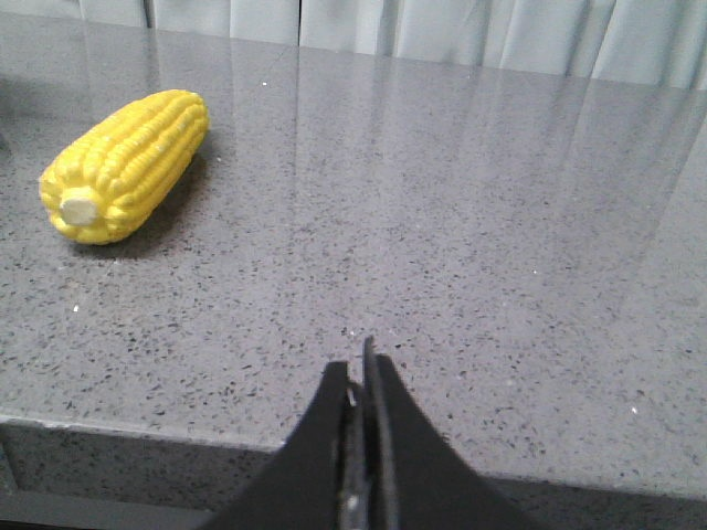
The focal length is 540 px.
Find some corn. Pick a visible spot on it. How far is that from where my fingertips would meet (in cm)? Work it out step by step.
Where the fingertips would meet: at (364, 401), depth ≈ 11.7 cm
Corn: at (104, 184), depth ≈ 24.9 cm
Ahead = object depth - fingertip depth = 24.9 - 11.7 = 13.2 cm
Right of the fingertips ≈ -11.5 cm
Down from the fingertips ≈ -6.3 cm
Total distance = √(ahead² + right² + down²) = √(13.2² + (-11.5)² + (-6.3)²) = 18.6 cm
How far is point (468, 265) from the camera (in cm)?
29.1
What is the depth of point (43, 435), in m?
0.18
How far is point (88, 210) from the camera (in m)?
0.25
